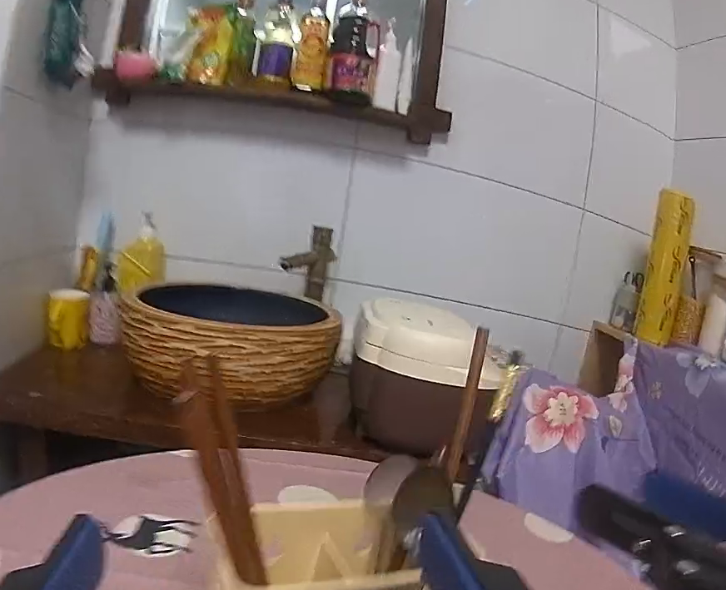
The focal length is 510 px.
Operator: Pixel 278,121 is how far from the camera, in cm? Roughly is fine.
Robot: approx. 107 centimeters
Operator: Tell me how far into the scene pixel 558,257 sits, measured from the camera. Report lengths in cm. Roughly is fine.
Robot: approx. 123 centimeters
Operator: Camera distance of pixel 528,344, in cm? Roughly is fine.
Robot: approx. 125 centimeters
